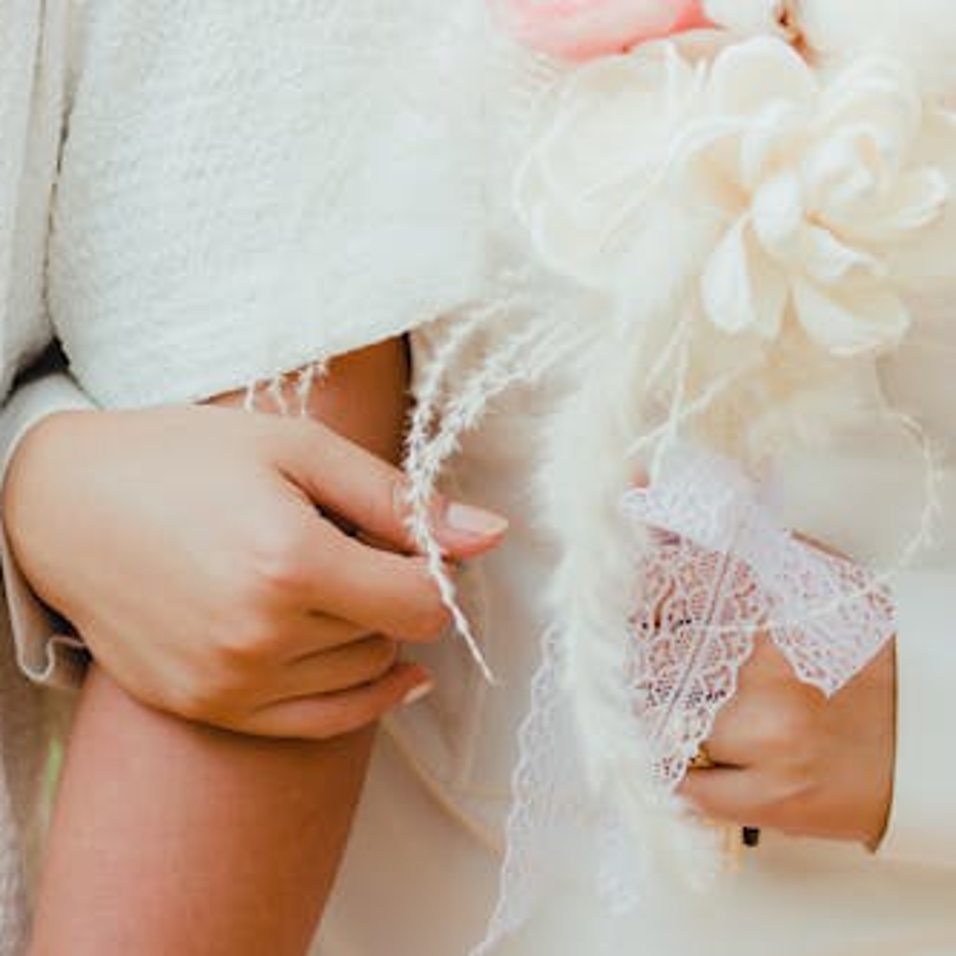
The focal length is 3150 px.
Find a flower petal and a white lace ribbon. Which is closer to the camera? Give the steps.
Flower petal: at (742, 288), depth ≈ 81.1 cm
White lace ribbon: at (684, 670), depth ≈ 90.5 cm
Compare the depths: 81.1 < 90.5
Answer: flower petal
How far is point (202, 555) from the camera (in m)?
0.906
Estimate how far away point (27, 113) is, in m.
0.961
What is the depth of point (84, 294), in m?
0.977
